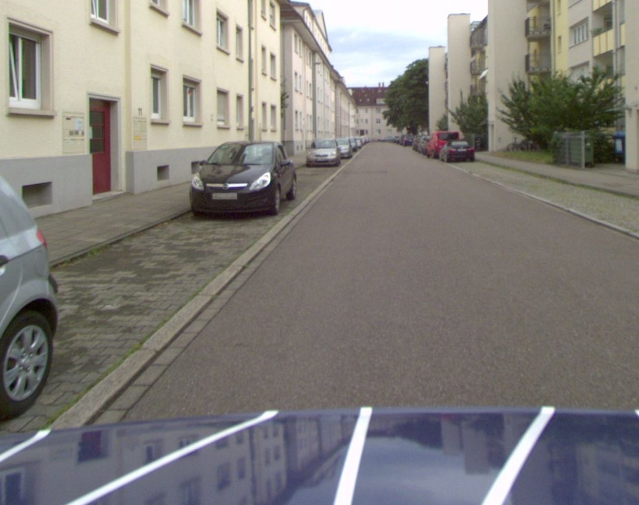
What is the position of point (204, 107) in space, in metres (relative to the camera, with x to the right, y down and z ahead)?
(-3.88, -4.94, 18.24)

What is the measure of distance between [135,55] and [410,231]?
841 cm

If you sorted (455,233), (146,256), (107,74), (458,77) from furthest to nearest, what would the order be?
(458,77) > (107,74) > (455,233) > (146,256)

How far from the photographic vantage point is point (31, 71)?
380 inches

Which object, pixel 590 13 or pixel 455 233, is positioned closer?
pixel 455 233

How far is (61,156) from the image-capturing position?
10.4 metres

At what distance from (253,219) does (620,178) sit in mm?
13210

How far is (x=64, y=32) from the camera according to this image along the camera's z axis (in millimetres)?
10012

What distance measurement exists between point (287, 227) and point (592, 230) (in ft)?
18.0

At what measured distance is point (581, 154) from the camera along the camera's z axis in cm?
2064

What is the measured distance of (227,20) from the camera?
2121cm

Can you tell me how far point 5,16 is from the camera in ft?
28.0

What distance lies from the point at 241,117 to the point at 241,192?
50.7 feet

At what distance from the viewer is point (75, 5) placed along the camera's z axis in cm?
1029

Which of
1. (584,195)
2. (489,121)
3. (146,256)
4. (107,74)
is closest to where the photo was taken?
(146,256)

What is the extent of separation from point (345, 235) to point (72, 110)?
19.6 feet

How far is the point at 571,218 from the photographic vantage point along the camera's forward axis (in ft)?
34.3

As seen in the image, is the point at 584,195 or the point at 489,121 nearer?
the point at 584,195

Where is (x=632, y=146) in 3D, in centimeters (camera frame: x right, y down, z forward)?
(1131, -367, 1807)

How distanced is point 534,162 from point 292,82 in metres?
20.2

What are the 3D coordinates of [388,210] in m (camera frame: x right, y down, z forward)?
(1.57, -0.93, 11.90)

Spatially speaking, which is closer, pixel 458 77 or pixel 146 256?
pixel 146 256

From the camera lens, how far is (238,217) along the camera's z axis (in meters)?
10.3
